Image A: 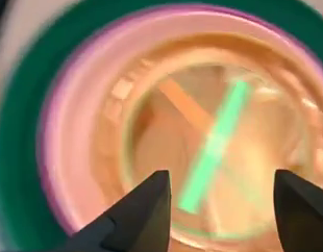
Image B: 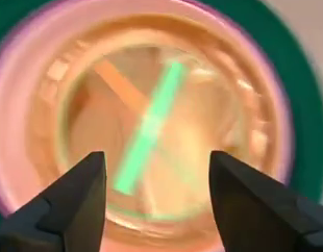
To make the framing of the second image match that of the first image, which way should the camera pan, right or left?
Left
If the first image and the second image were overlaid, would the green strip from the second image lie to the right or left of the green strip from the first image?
Left
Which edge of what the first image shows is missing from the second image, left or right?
Left
